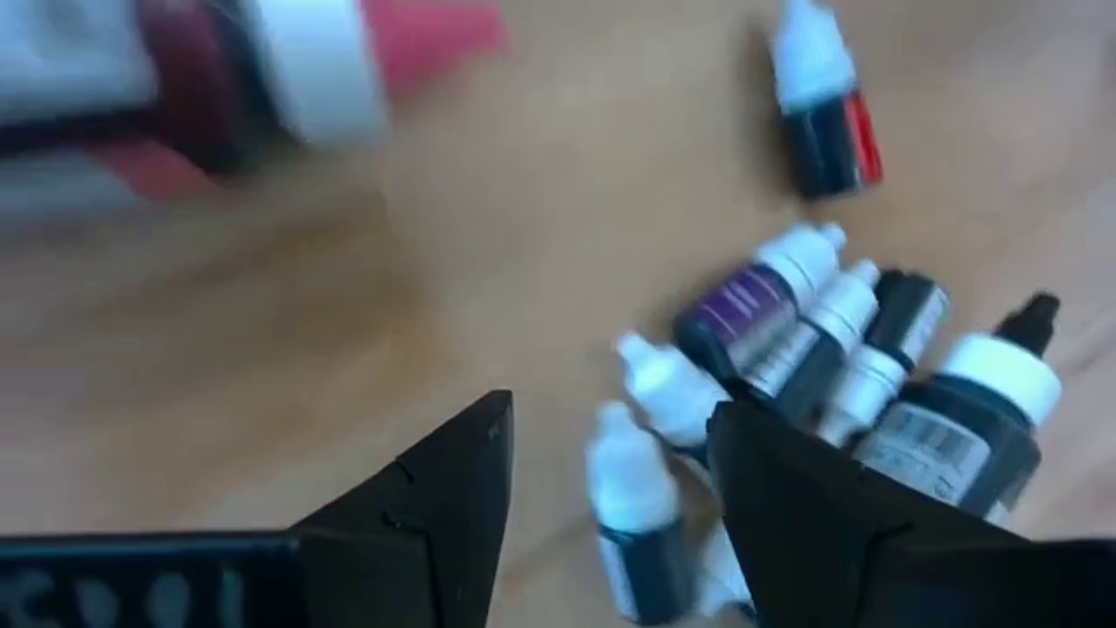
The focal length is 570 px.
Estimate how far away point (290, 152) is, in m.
0.105
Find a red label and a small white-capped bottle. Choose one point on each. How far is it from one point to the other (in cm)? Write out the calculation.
Red label: at (869, 164), depth ≈ 13.3 cm
Small white-capped bottle: at (633, 487), depth ≈ 11.9 cm
Offset across the image ≈ 9.2 cm
Depth offset = 13.3 - 11.9 = 1.4 cm
Straight-line distance = √(offset across the image² + depth offset²) = √(9.2² + 1.4²) = 9.3 cm
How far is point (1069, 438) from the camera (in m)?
0.185
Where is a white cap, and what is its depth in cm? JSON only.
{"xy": [994, 363], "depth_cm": 13.8}
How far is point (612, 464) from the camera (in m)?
0.120
